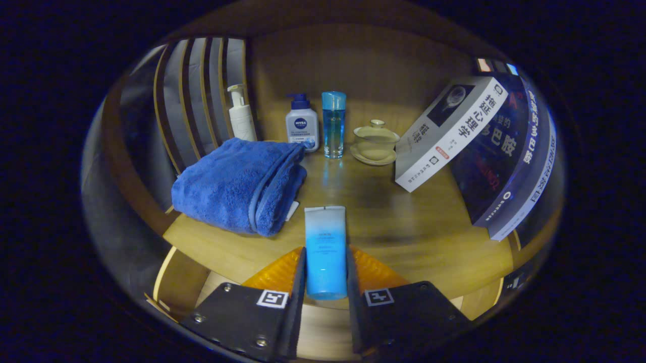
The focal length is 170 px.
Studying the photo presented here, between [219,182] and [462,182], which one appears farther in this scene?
[462,182]

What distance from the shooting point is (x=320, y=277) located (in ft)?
0.34

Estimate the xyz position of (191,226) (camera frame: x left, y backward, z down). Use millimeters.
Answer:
(187, -163, 61)

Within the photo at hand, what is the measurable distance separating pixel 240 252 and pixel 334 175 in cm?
18.5

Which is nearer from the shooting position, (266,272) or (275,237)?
(266,272)

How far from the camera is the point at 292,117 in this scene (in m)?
0.26

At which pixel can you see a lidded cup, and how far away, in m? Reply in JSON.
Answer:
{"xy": [375, 141], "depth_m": 0.239}

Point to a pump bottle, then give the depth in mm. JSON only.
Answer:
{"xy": [302, 125], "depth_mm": 275}

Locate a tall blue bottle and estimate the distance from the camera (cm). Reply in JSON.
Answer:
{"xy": [334, 123], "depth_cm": 24.9}

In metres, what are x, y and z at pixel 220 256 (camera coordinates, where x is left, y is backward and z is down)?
(0.116, -0.138, 0.086)

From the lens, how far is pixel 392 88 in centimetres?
24.9

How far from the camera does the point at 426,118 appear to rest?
0.774 ft

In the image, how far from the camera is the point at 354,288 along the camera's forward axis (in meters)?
0.08

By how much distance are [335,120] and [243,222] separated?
21.5cm

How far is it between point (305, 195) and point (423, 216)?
0.530 feet

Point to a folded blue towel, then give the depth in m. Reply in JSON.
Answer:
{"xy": [239, 183], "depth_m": 0.150}

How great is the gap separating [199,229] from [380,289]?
0.22 m

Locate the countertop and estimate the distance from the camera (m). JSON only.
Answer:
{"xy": [404, 227], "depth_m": 0.175}

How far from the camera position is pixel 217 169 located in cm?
17.0

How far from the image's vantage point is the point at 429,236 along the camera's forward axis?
0.525 ft

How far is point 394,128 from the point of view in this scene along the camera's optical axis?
0.31 m

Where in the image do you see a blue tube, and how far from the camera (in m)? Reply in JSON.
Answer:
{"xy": [325, 252], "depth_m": 0.123}
